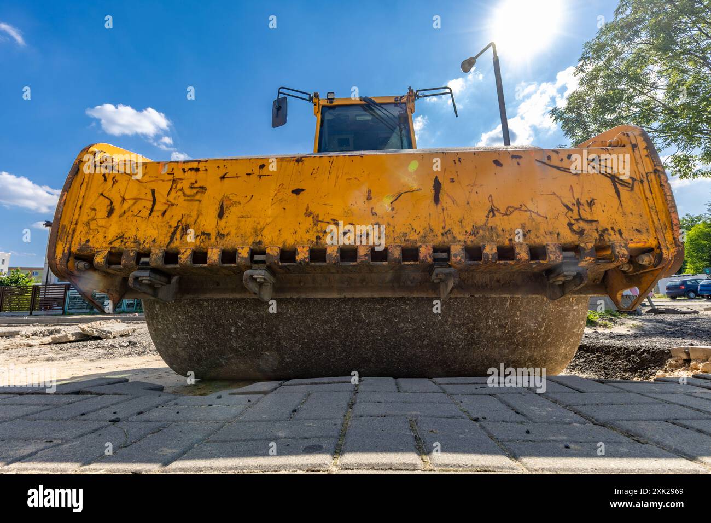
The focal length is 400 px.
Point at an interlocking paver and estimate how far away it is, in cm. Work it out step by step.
Position in the image: (258, 456)
Opposite edges: (165, 469), (334, 450)
Span in pixels = √((334 - 165)² + (469 - 450)²) = 170 px
Actual span ≈ 20.0 cm
Depth = focal length × actual span / span in pixels = 400 × 20.0 / 170 = 47.1 cm
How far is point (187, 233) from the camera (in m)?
0.689
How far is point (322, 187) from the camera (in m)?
0.697
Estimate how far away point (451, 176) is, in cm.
68.4
